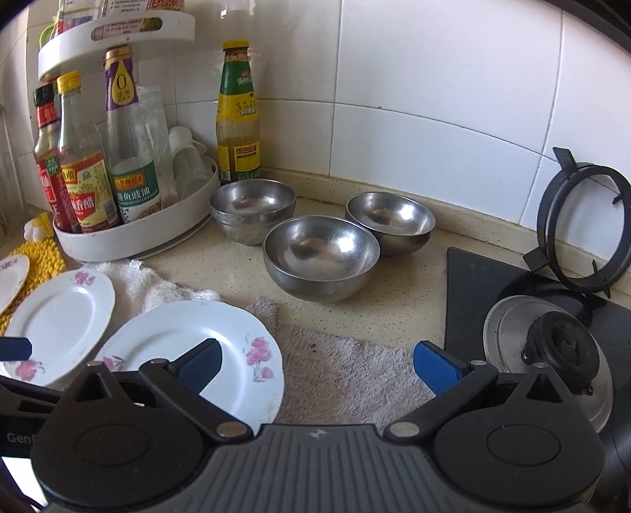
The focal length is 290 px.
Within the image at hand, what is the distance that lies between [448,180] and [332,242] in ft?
0.735

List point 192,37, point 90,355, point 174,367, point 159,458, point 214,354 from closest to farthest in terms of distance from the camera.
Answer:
point 159,458
point 174,367
point 214,354
point 90,355
point 192,37

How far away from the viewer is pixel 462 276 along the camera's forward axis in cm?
33.3

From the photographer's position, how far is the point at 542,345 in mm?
213

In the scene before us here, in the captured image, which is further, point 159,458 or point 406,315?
point 406,315

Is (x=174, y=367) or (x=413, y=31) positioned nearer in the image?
(x=174, y=367)

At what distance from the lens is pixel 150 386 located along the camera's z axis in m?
0.069

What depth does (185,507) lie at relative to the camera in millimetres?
32

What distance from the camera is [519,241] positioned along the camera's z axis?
0.386 metres

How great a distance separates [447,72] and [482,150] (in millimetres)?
122

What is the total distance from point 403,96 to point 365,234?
22.3 centimetres

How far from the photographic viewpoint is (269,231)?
0.298 meters

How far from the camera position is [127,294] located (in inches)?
10.80

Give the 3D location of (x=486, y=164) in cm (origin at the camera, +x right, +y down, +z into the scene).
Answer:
(24.7, -15.7, 35.7)

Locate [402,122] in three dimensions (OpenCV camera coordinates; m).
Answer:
(0.123, -0.214, 0.370)

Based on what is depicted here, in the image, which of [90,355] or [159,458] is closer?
[159,458]

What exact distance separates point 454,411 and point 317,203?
43.4cm

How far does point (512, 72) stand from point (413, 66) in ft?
0.467

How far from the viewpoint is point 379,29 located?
29.4 centimetres

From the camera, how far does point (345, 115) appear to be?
391 millimetres

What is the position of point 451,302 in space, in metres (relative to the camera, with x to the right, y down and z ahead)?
(0.147, 0.032, 0.297)

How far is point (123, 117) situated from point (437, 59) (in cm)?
39.8

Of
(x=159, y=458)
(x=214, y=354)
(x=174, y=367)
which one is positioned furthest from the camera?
(x=214, y=354)
